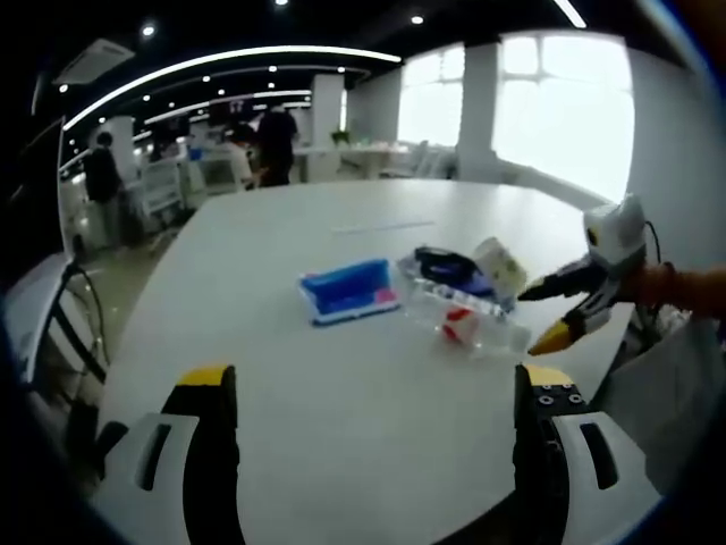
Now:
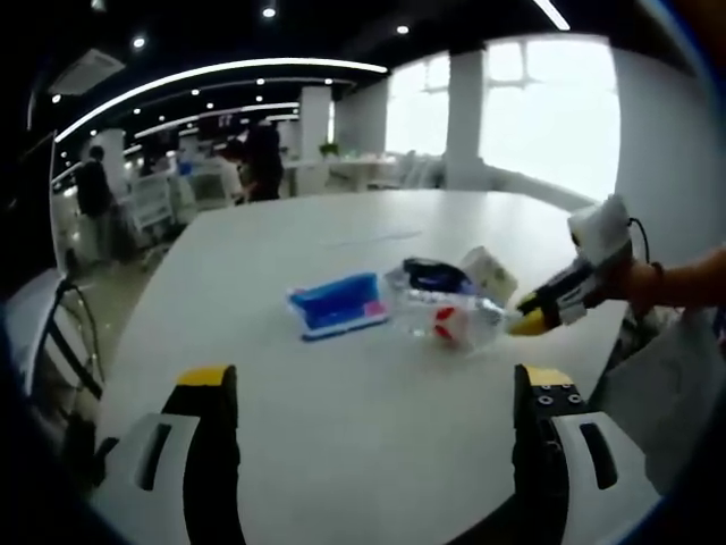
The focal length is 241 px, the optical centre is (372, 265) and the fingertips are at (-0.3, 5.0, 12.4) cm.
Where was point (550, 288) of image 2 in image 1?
[559, 279]
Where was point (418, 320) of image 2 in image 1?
[429, 309]
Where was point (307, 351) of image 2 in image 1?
[317, 337]
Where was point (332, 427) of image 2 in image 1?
[339, 415]
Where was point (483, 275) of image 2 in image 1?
[495, 266]
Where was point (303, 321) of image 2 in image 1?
[313, 306]
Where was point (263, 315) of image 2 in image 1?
[273, 299]
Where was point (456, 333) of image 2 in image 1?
[467, 324]
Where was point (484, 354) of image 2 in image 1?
[493, 348]
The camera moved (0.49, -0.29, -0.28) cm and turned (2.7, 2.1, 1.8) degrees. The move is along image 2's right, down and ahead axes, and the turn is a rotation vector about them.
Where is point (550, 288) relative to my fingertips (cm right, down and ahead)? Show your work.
Match in image 1: (559, 279)
Lens distortion: too large to triangulate
Estimated depth ≈ 24.9 cm
Right of the camera ≈ 23.1 cm
Down from the camera ≈ 3.0 cm
Offset = (right, down, depth) − fingertips = (23.1, 3.0, 24.9) − (-0.3, 5.0, 12.4) = (23.4, -2.0, 12.5) cm
Between the fingers? no
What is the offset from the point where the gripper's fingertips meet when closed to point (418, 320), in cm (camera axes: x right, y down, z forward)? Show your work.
Match in image 1: (429, 309)
Lens distortion: small
Without the rotation = (429, 309) rotated by (-2.7, -2.1, -1.8) degrees = (422, 319)
Disparity in x = 422 − 418 = 4 px, too small to triangulate
Estimated depth ≈ 30.4 cm
Right of the camera ≈ 5.9 cm
Down from the camera ≈ 7.1 cm
Offset = (right, down, depth) − fingertips = (5.9, 7.1, 30.4) − (-0.3, 5.0, 12.4) = (6.2, 2.1, 18.0) cm
Between the fingers? no
